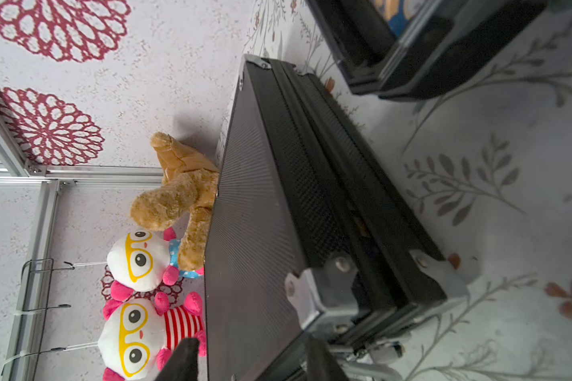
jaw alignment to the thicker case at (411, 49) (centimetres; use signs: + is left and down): -5.4, -9.0
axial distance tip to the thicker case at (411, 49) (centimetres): 4.2
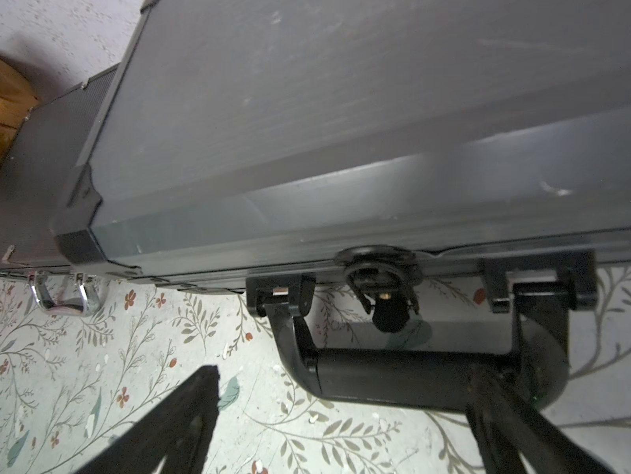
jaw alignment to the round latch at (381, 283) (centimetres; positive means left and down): -1.5, -2.2
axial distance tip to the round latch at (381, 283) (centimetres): 2.6
